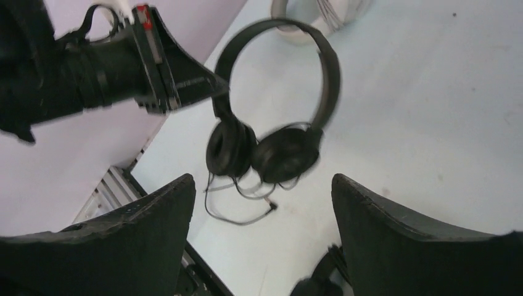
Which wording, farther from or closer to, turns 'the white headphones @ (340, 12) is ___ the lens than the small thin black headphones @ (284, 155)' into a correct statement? farther from
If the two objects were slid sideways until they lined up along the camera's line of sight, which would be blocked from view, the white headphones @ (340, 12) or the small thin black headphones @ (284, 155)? the white headphones
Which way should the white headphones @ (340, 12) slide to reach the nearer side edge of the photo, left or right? right
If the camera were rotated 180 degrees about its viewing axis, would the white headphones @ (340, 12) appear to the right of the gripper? no
